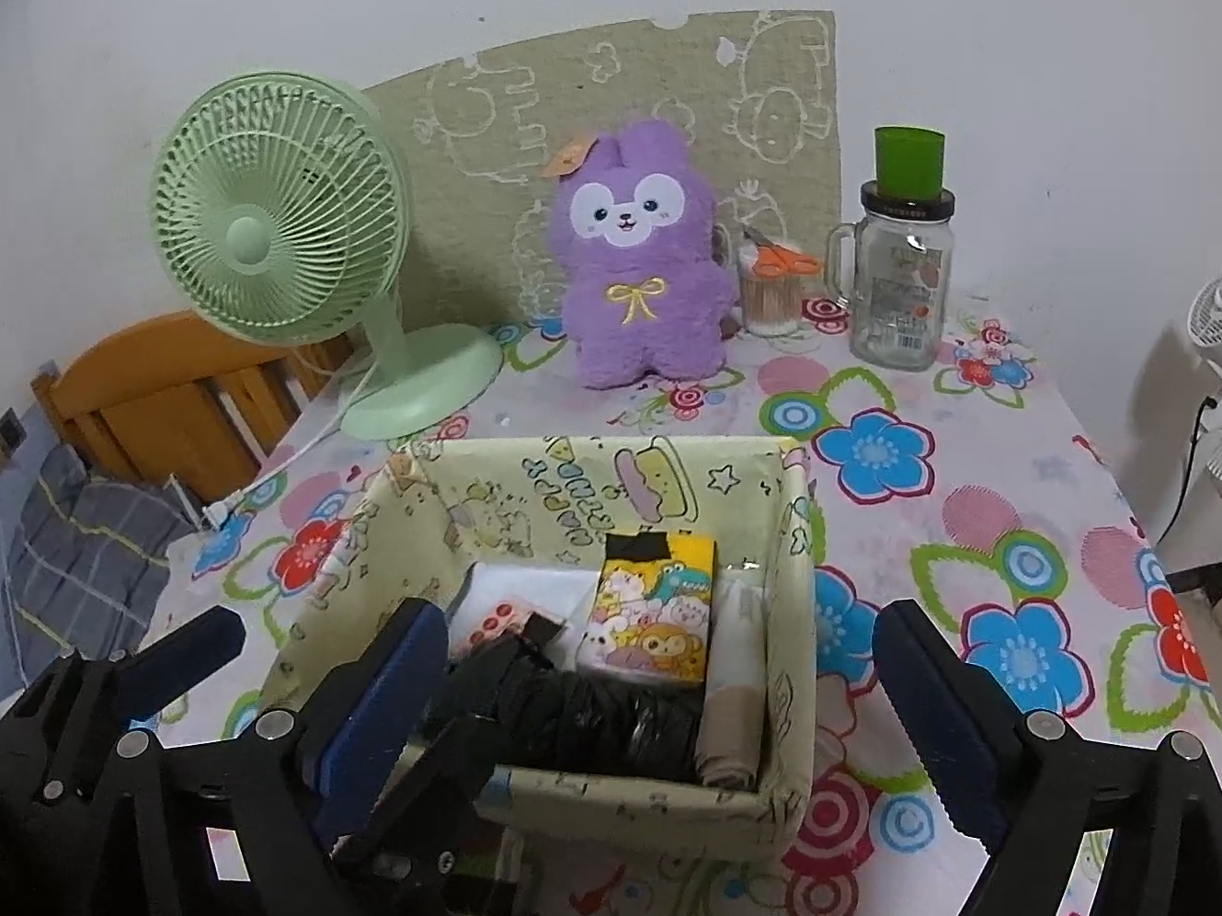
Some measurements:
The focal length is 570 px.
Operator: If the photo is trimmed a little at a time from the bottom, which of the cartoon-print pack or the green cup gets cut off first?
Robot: the cartoon-print pack
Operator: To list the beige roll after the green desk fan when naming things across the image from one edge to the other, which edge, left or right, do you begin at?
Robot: left
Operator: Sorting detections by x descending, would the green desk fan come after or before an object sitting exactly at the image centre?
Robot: after
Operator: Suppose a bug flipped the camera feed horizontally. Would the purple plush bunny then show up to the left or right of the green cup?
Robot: right
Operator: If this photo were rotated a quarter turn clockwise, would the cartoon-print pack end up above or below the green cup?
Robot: above
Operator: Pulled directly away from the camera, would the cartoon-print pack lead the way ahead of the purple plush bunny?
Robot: no
